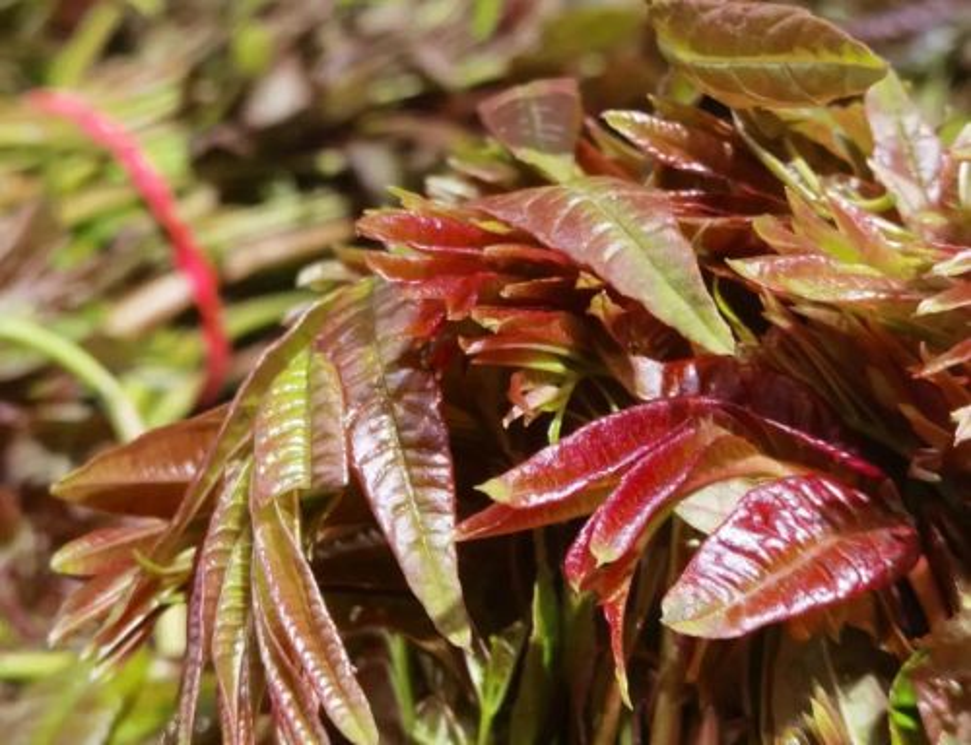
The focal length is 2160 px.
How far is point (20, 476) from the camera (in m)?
0.58
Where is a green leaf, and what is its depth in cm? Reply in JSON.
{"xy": [401, 441], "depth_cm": 36.2}
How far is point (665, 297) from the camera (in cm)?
34.5
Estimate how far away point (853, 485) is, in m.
0.35
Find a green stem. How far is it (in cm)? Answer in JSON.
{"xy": [402, 680], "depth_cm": 39.1}
